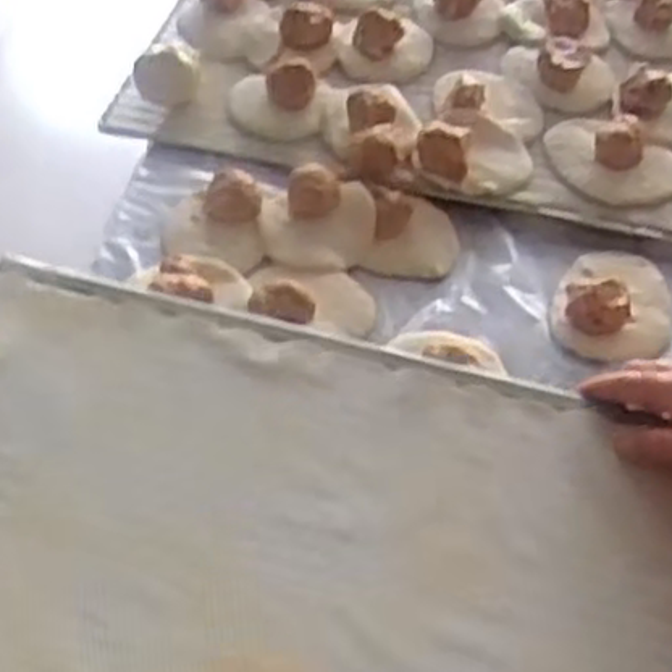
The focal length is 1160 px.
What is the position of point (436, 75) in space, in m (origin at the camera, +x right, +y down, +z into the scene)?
(0.087, -0.225, 1.011)

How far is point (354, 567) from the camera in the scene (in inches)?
24.87

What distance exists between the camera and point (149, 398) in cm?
70.7

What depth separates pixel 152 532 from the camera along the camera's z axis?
2.112 feet

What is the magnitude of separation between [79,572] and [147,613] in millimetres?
44

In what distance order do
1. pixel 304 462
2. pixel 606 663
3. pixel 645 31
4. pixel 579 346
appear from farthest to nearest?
pixel 645 31 → pixel 579 346 → pixel 304 462 → pixel 606 663

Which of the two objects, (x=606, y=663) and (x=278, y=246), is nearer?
(x=606, y=663)

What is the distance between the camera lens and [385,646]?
60.2 cm

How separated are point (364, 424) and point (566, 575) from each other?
5.79 inches

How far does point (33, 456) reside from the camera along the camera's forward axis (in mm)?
668

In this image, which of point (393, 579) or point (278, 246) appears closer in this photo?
point (393, 579)

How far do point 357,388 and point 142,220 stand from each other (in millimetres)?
273

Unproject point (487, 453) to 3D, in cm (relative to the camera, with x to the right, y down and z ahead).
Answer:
(8.9, 6.9, 68.3)

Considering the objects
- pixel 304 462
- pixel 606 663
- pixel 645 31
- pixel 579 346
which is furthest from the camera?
pixel 645 31

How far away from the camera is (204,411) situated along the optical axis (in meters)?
0.701

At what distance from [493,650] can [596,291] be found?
31.2 cm

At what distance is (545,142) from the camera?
95.7 centimetres

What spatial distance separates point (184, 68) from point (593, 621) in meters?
0.584

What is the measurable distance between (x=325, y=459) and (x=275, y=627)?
0.111m

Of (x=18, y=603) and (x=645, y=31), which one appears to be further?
(x=645, y=31)

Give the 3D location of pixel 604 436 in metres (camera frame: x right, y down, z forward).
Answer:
(0.162, 0.061, 0.700)

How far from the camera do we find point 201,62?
101.9 cm

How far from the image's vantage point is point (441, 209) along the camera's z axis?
91.9 centimetres
